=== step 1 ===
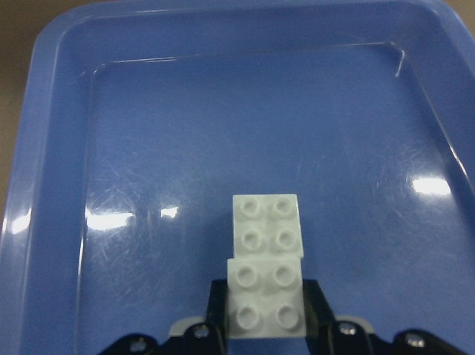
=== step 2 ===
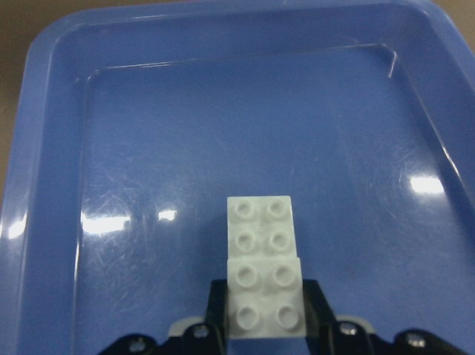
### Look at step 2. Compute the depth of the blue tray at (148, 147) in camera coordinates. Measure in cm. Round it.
21cm

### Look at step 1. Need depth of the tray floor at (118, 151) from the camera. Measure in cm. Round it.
20cm

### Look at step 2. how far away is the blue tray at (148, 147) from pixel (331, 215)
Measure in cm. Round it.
11cm

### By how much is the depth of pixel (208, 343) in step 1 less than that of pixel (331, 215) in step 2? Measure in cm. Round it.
8cm

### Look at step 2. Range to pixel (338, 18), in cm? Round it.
24cm

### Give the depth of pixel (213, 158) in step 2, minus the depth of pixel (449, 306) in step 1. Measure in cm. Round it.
4cm

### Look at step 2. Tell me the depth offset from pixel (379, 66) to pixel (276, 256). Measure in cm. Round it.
-9cm

